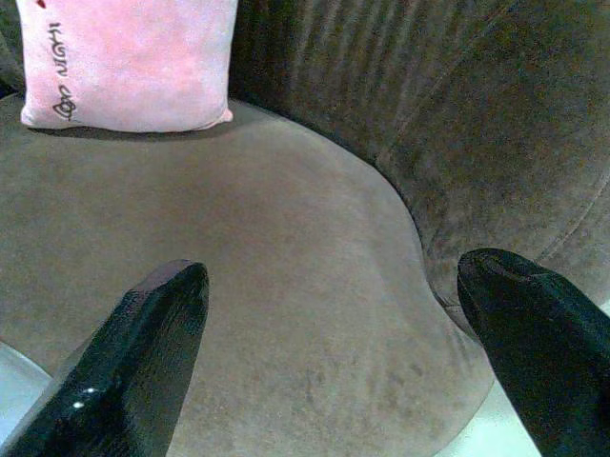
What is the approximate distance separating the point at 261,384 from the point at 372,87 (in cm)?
42.4

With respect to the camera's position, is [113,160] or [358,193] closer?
[113,160]

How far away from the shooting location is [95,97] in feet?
1.58

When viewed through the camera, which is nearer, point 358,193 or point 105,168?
point 105,168

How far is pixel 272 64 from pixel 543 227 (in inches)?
17.56

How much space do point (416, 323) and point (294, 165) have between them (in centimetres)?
27.7

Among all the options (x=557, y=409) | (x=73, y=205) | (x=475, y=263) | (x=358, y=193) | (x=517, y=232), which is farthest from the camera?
(x=358, y=193)

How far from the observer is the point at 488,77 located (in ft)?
1.47

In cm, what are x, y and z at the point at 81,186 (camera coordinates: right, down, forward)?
(-26.4, -4.3, 45.5)

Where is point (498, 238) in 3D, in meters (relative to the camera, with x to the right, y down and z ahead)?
(0.198, 0.016, 0.390)

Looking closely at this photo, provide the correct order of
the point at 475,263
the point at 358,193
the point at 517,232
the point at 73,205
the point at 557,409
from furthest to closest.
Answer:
the point at 358,193 > the point at 73,205 > the point at 517,232 > the point at 475,263 > the point at 557,409

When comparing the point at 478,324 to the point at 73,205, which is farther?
the point at 73,205

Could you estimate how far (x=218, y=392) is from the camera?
361 millimetres

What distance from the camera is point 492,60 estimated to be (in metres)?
0.45

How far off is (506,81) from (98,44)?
18.46 inches

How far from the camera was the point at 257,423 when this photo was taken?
357 millimetres

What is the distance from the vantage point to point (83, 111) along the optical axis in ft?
1.61

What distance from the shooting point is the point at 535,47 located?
41.2 centimetres

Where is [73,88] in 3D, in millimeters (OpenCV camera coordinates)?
(-284, -166, 473)

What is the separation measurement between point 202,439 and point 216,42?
455 mm

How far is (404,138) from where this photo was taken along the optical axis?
0.56m

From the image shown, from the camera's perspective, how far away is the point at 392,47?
52.4 centimetres

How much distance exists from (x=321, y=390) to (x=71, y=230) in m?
0.32
